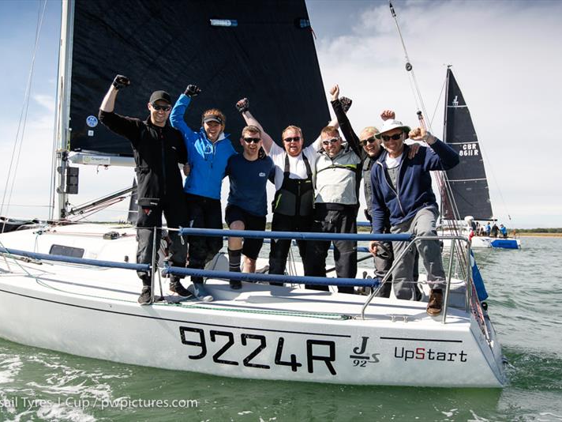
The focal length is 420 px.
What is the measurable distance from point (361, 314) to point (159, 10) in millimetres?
5325

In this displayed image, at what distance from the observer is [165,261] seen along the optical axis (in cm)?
351

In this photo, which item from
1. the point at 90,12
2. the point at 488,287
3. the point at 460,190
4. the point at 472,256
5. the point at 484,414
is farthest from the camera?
the point at 460,190

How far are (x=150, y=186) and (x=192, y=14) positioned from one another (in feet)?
12.8

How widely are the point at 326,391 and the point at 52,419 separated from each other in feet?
5.93

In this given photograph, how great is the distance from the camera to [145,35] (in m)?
6.11

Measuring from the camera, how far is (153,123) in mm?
3590

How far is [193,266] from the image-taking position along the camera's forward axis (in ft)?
12.1

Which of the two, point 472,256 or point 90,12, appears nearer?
point 472,256

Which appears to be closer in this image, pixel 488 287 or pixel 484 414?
pixel 484 414

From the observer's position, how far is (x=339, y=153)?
399 cm

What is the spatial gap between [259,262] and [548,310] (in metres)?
5.22

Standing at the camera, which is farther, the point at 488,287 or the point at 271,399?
the point at 488,287

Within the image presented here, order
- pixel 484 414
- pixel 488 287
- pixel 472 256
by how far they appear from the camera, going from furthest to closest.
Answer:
1. pixel 488 287
2. pixel 472 256
3. pixel 484 414

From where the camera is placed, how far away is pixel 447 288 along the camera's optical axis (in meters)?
2.85

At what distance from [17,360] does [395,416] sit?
312 centimetres

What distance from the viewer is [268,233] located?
3079 mm

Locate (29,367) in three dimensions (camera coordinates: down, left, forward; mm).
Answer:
(1287, 2065, 3440)

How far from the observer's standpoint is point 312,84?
6573 mm

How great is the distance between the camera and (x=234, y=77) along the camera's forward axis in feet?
21.0

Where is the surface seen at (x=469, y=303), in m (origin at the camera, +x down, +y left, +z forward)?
(0.66, -1.36, 3.06)

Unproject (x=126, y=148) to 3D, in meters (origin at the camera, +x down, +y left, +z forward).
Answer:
(-0.93, 2.29, 6.23)

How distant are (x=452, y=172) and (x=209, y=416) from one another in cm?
2620
